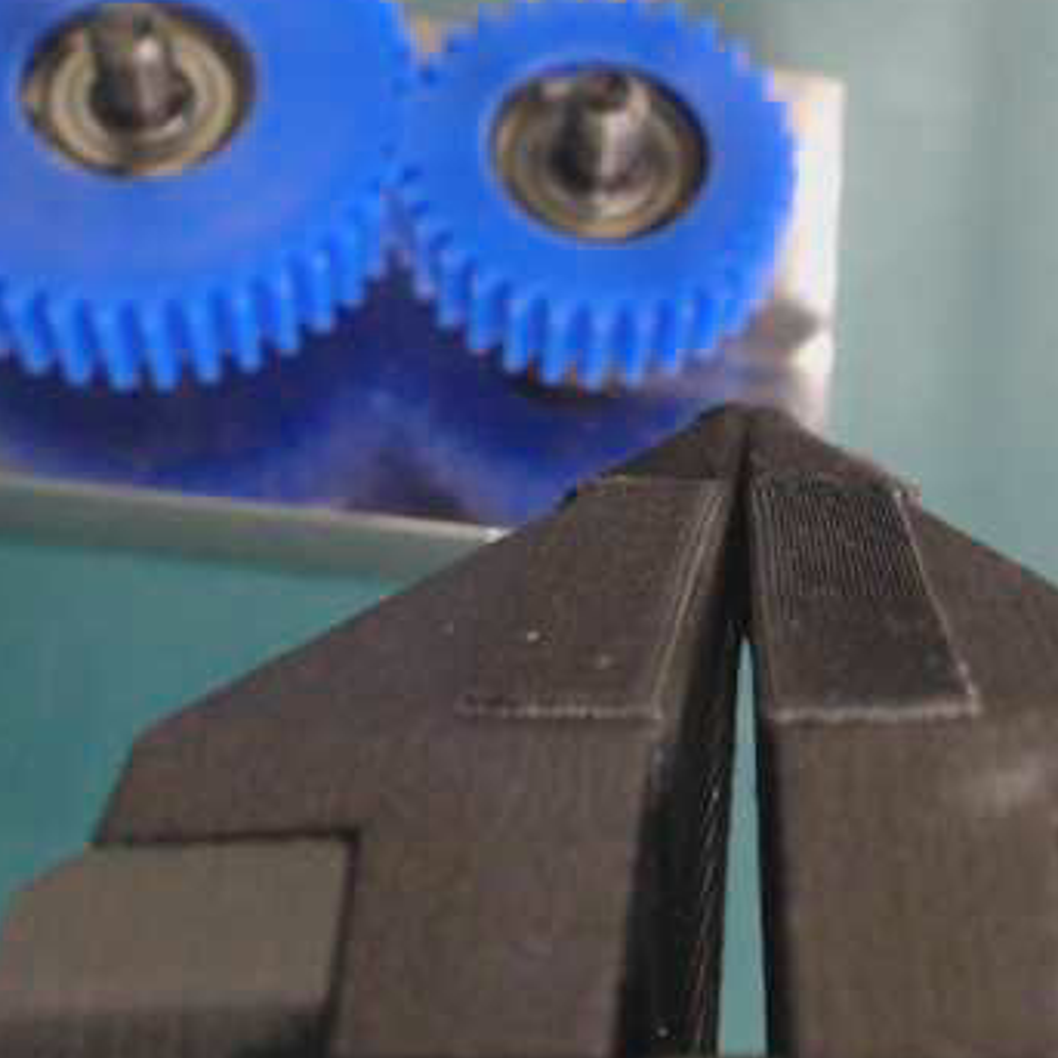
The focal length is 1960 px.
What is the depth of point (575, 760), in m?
0.082
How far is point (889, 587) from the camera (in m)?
0.104
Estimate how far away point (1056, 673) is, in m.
0.091
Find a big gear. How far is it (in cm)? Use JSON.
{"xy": [134, 121], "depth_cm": 28.9}
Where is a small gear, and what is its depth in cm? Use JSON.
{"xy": [599, 183], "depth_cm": 29.6}
